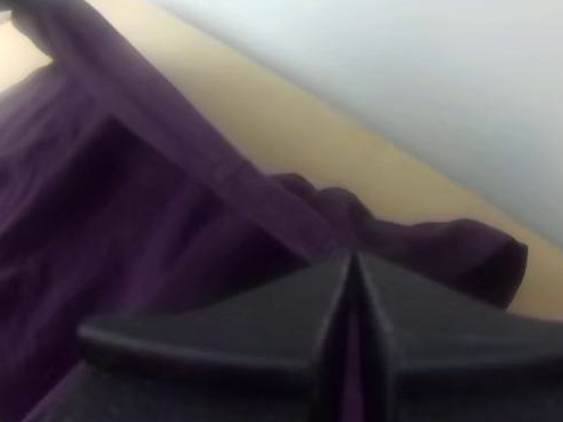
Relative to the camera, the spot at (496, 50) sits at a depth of 330 millimetres.
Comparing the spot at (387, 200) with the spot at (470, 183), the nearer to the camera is the spot at (387, 200).
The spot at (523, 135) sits 354 millimetres from the camera.
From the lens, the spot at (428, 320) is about 51 millimetres away.
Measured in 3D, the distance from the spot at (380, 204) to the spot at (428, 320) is 273 millimetres.
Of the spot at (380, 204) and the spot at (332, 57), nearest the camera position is the spot at (380, 204).
